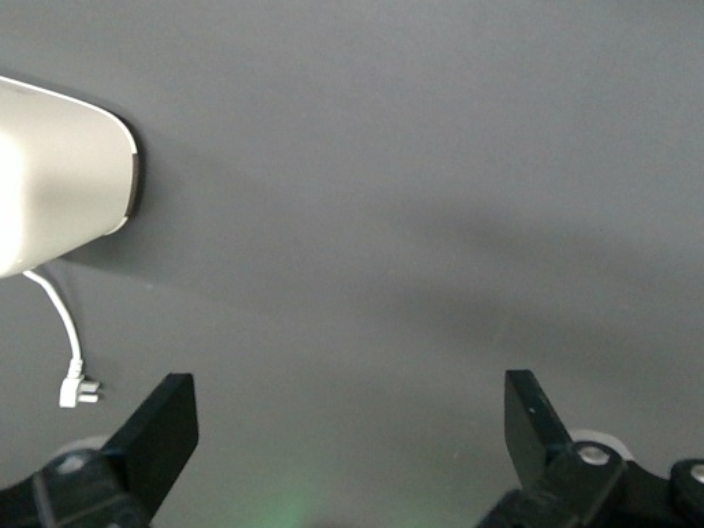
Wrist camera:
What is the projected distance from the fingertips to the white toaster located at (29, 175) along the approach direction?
24.9 cm

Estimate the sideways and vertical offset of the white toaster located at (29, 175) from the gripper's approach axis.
26.6 cm to the left / 6.4 cm up

